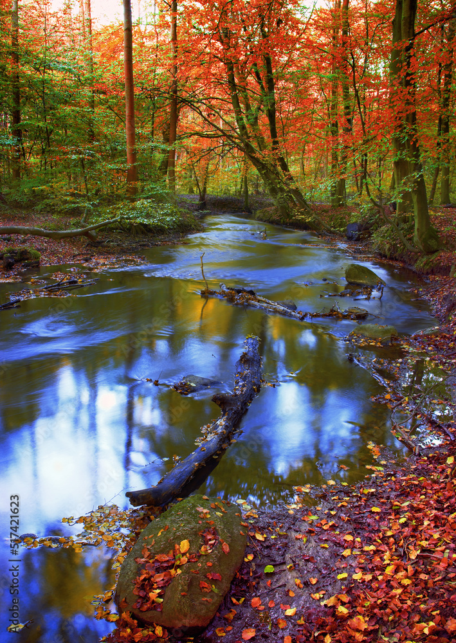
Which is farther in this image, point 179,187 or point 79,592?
point 179,187

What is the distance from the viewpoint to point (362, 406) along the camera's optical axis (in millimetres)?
6191

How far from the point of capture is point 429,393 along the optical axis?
6312 millimetres

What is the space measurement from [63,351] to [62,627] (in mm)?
6072

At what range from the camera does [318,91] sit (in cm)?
2108

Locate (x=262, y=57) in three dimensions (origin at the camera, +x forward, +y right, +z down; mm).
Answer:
(17750, 1565, -12122)

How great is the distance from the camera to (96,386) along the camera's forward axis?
6.90 metres

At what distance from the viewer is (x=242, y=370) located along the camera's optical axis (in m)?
7.24

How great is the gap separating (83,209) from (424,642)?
20.4 metres

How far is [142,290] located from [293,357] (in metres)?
6.58

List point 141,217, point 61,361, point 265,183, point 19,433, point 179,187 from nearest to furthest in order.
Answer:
point 19,433
point 61,361
point 141,217
point 265,183
point 179,187

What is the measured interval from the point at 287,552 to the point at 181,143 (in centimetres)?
1899

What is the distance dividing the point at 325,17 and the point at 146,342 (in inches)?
832

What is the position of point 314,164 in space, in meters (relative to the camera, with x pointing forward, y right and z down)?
(38.28, 8.53, -15.51)

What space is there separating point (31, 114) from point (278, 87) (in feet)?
40.6

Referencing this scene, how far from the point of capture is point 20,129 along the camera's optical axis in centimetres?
1919

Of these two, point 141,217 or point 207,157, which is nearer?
point 141,217

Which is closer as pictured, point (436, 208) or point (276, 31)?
point (276, 31)

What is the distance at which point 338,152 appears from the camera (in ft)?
52.2

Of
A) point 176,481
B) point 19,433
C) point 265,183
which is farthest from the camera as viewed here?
point 265,183

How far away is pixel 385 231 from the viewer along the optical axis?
1642cm

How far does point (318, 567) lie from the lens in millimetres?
3322

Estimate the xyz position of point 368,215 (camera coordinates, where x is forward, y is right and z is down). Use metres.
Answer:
(18.59, 6.74, -5.12)
